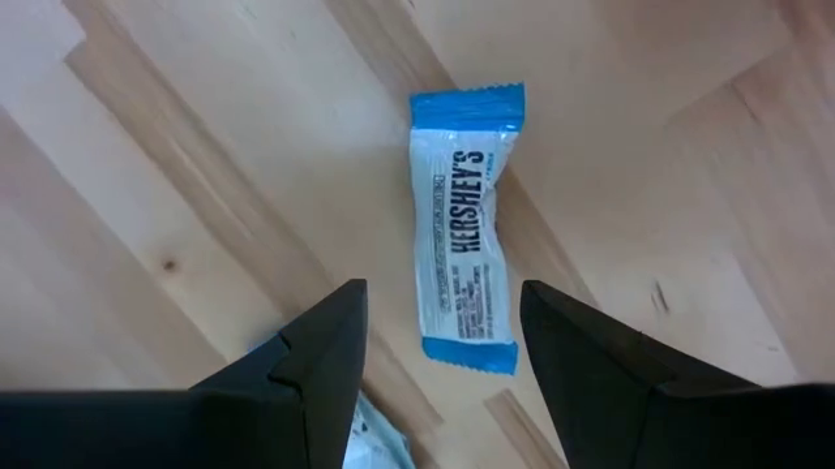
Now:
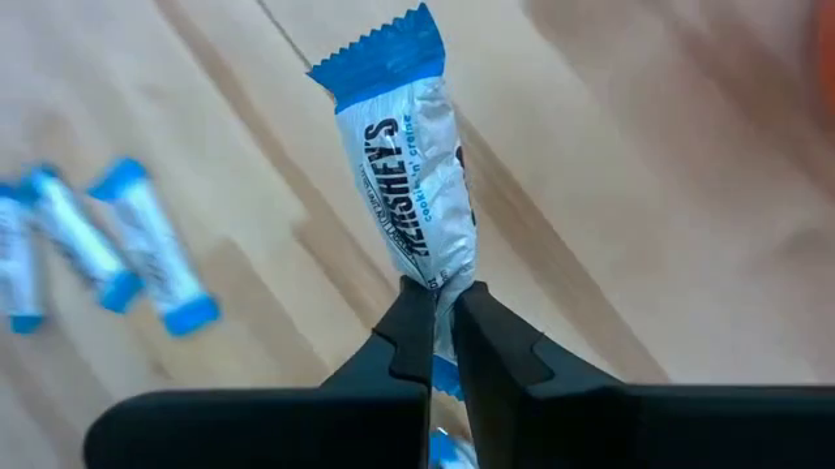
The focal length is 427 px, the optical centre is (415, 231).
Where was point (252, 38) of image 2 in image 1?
out of view
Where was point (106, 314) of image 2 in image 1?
out of view
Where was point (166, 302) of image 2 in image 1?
out of view
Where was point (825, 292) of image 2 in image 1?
[759, 151]
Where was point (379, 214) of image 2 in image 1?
moved
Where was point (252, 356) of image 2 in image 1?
[32, 249]
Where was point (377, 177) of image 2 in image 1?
moved
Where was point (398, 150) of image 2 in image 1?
moved
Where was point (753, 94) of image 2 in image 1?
out of view
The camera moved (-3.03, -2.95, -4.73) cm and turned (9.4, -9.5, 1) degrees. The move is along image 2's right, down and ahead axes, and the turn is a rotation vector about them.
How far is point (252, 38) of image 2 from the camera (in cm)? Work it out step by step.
In image 1: out of view, so can't triangulate
Depth ≈ 20.4 cm
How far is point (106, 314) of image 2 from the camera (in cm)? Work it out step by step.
In image 1: out of view, so can't triangulate
Depth ≈ 24.8 cm
